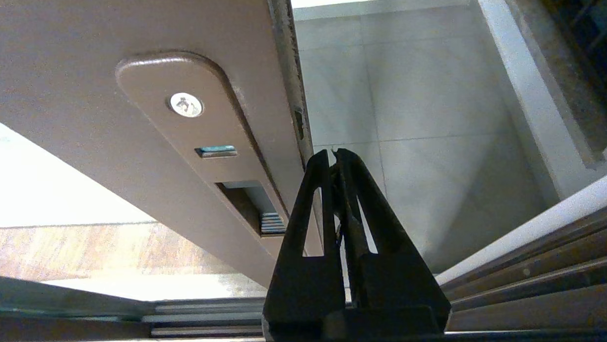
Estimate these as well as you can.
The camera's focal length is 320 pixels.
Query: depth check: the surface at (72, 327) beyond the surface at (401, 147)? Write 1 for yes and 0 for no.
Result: 0
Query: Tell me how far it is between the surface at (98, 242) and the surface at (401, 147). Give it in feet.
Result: It's about 4.4 feet.
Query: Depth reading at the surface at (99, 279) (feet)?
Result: 4.1 feet, roughly.
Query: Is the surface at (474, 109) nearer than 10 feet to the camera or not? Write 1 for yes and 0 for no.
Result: 1
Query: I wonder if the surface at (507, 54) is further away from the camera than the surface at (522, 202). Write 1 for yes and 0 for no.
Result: 1
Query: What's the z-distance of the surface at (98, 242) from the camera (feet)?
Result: Looks like 4.3 feet.
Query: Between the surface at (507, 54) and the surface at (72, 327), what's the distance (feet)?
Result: 6.2 feet
